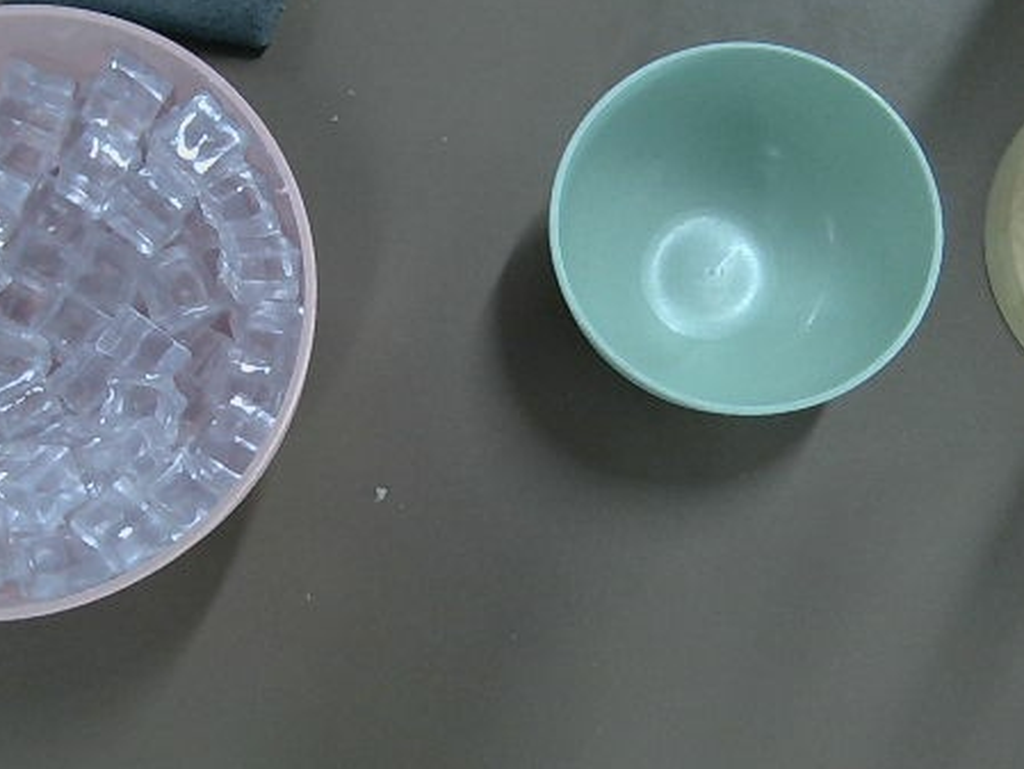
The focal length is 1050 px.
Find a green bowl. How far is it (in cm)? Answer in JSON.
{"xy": [746, 229], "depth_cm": 40.9}
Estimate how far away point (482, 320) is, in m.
0.420
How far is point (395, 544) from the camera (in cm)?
40.8
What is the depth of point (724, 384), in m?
0.386
